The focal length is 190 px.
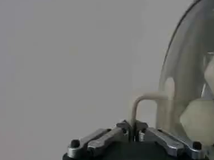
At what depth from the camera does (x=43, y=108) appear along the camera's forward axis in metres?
0.517

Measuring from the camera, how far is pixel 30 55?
0.511 meters

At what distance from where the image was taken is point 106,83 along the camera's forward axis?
508 millimetres

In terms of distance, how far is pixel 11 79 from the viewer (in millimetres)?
516

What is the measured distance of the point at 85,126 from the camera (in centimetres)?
51.5

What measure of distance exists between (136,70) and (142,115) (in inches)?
4.91

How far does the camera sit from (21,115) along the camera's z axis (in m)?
0.520

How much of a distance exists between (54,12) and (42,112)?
0.900 ft

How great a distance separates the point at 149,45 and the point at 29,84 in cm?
34.2

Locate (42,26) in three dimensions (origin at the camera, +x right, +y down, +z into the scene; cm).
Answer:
(-17.1, -14.4, 50.8)

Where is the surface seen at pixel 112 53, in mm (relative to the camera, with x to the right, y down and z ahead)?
(17, -71, 504)

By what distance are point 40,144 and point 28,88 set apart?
0.157 metres

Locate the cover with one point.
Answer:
(190,59)

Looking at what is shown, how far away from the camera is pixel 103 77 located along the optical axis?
0.507 metres

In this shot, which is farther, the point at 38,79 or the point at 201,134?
the point at 38,79

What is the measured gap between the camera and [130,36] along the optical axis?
50.2cm

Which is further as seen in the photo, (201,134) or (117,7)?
(117,7)
